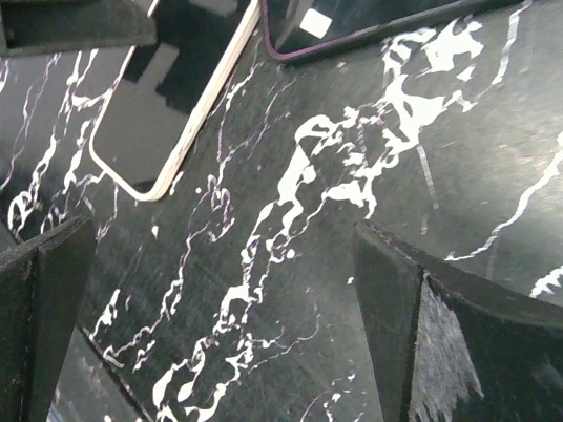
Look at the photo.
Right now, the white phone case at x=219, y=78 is 5.5 inches from the gripper tips.
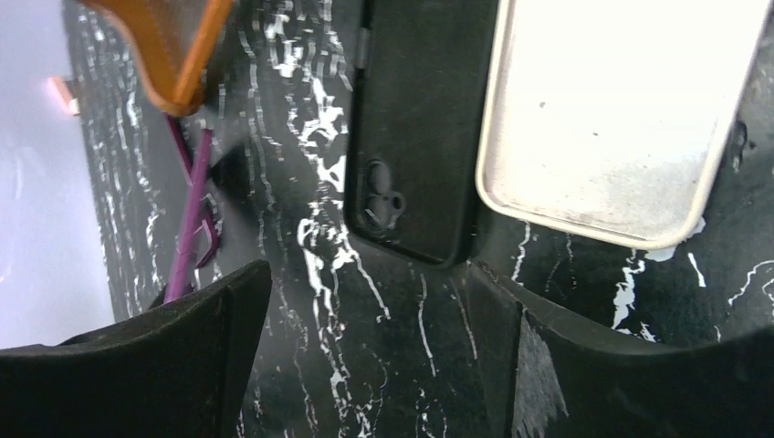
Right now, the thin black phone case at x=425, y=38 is 4.3 inches from the gripper tips.
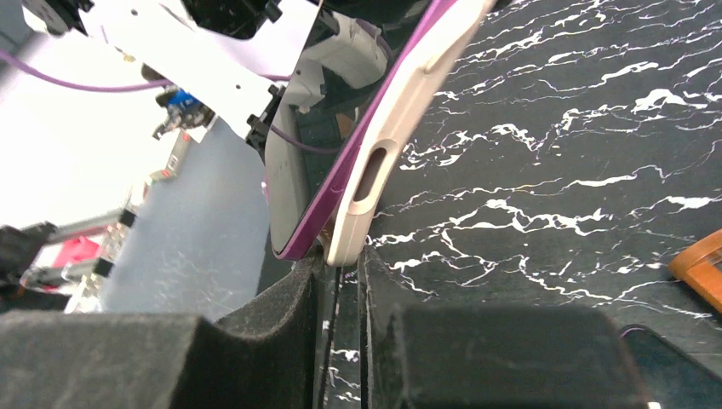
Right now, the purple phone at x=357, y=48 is 3.1 inches from the gripper tips.
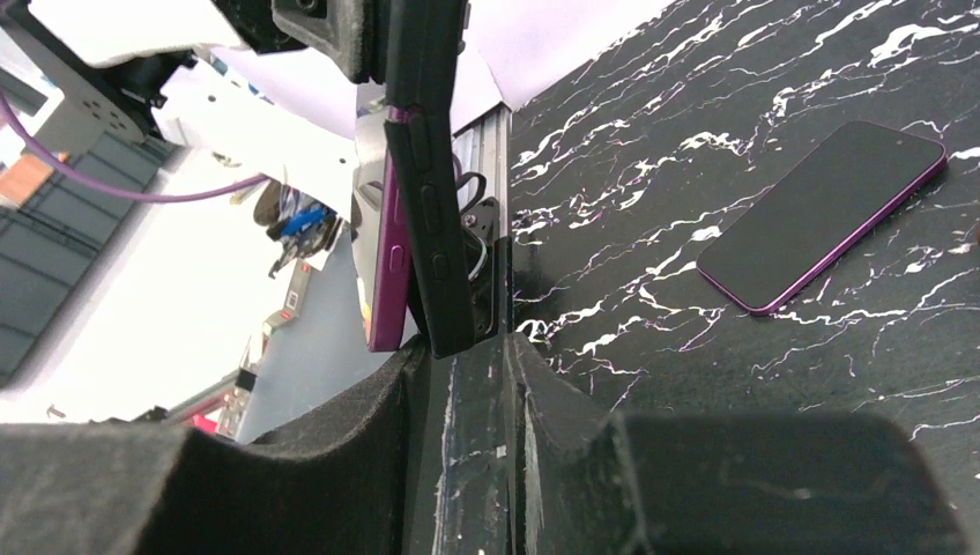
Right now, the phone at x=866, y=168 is 12.3 inches from the gripper tips.
